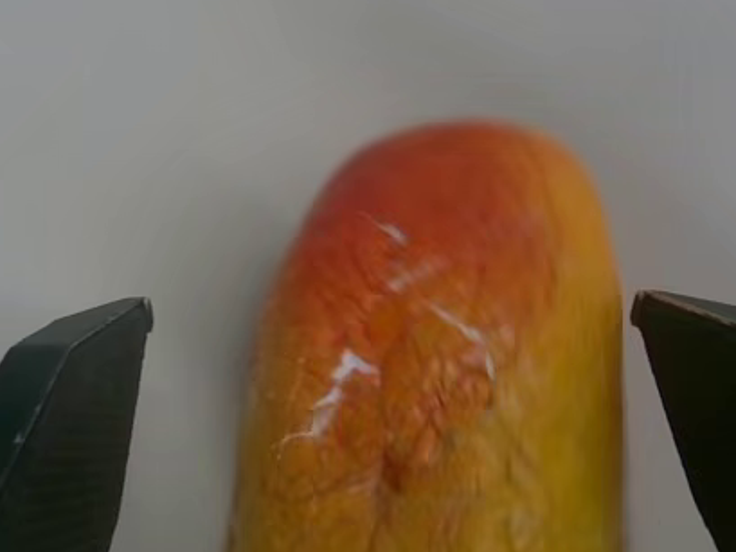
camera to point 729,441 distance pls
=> Point 729,441 sits about 8.1 cm away.
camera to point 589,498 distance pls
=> Point 589,498 sits about 8.4 cm away.
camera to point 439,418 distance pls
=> Point 439,418 sits about 8.1 cm away.
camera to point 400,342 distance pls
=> Point 400,342 sits about 8.5 cm away.
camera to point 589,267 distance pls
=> Point 589,267 sits about 9.5 cm away.
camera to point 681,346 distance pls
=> Point 681,346 sits about 8.7 cm away.
